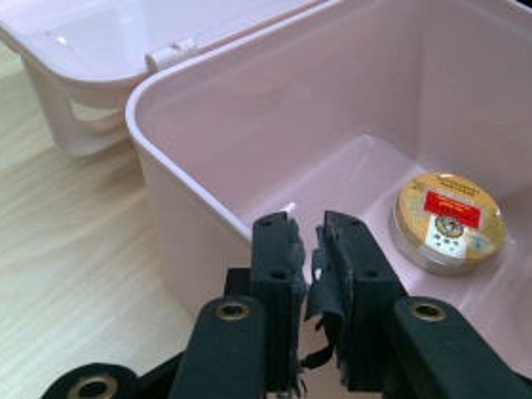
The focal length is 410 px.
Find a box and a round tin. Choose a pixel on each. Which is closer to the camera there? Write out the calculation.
Box: pixel (382, 90), depth ~ 29.2 cm
Round tin: pixel (447, 221), depth ~ 26.1 cm
Compare the depths: 26.1 < 29.2
Closer: round tin
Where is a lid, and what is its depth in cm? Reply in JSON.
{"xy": [92, 38], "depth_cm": 23.0}
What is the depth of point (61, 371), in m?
0.208
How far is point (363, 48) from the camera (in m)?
0.248
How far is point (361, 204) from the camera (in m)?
0.292
